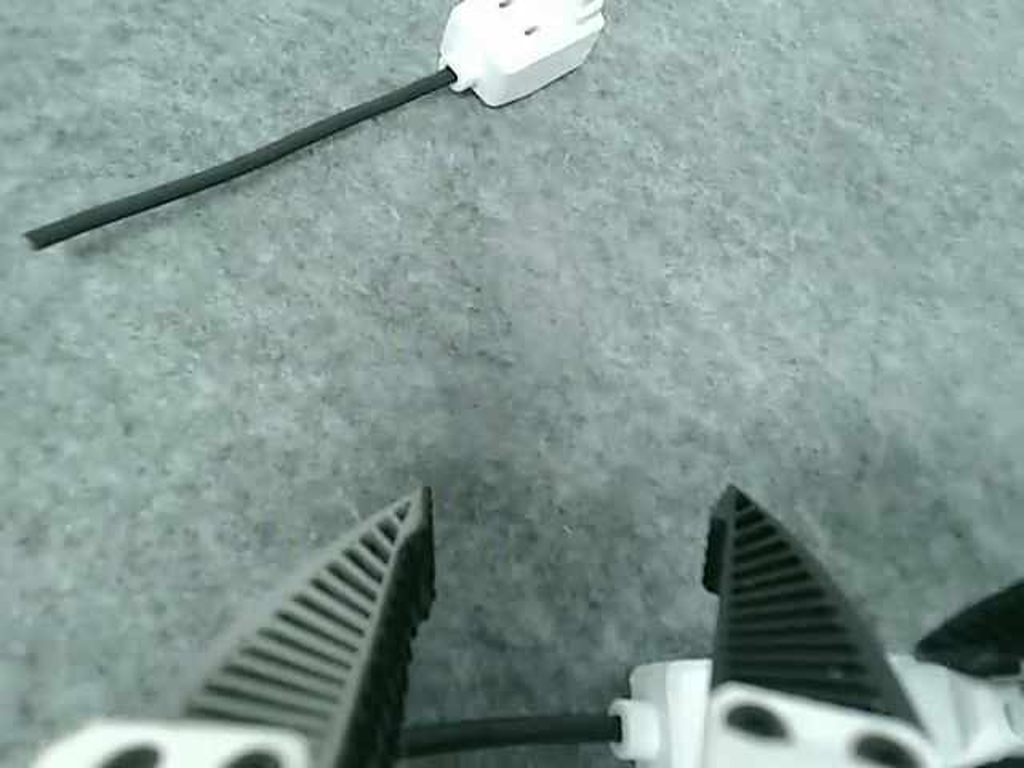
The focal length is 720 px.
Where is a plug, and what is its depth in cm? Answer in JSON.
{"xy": [506, 48], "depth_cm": 21.6}
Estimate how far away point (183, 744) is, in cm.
6.9
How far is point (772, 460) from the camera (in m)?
0.212
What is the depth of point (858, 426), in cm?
23.0
